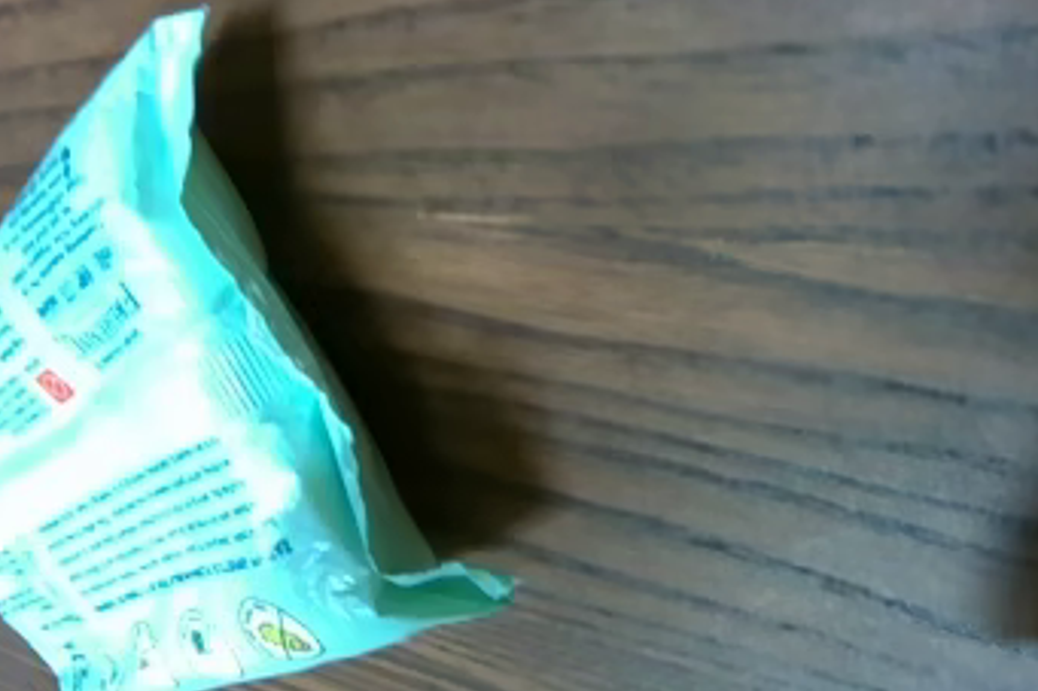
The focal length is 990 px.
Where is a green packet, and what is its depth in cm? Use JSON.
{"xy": [105, 406], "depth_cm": 12.9}
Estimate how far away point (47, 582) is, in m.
0.16
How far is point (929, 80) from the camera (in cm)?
8.6
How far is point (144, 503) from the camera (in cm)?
13.4
